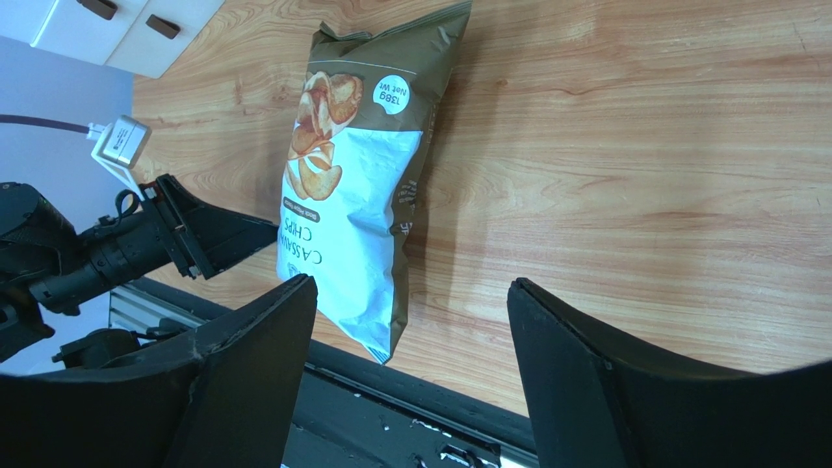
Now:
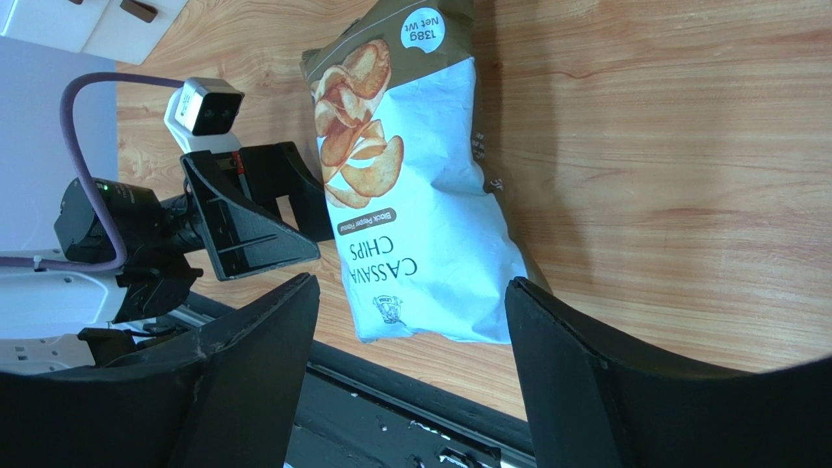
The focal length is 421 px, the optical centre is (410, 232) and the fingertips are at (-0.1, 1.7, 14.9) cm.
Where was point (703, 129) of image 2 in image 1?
[688, 140]
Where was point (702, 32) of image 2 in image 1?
[686, 55]
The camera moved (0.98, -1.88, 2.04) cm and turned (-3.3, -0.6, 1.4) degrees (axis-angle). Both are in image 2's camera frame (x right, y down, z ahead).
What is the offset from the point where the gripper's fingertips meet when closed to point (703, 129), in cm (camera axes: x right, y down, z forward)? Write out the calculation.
Match in image 1: (688, 140)
Lens distortion: small
Corrected for the turn = (688, 140) rotated by (3.3, 0.6, -1.4) degrees = (696, 106)
Disparity in y = 106 - 129 = -23 px
Pixels from centre = 106 - 232 = -126 px
Depth = (focal length * move down - pixels from centre * move ahead) / disparity = (421 * (-1.88) - (-126) * 2.04) / (-23) = (-791.48 - (-257.04)) / (-23) = -534.44 / (-23) = 23.2 cm
Right of the camera: about 16.4 cm
Down from the camera: about -5.8 cm
From the fingertips = (right, down, depth) - fingertips = (16.4, -5.8, 23.2) - (-0.1, 1.7, 14.9) = (16.5, -7.5, 8.3) cm
Between the fingers? no
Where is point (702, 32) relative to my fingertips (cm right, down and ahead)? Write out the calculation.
Match in image 1: (686, 55)
Lens distortion: small
Corrected for the turn = (686, 55) rotated by (3.3, 0.6, -1.4) degrees = (695, 17)
Disparity in y = 17 - 32 = -15 px
Pixels from centre = 17 - 232 = -215 px
Depth = (focal length * move down - pixels from centre * move ahead) / disparity = (421 * (-1.88) - (-215) * 2.04) / (-15) = (-791.48 - (-438.6)) / (-15) = -352.88 / (-15) = 23.5 cm
Right of the camera: about 16.6 cm
Down from the camera: about -11.4 cm
From the fingertips = (right, down, depth) - fingertips = (16.6, -11.4, 23.5) - (-0.1, 1.7, 14.9) = (16.7, -13.1, 8.6) cm
Between the fingers? no
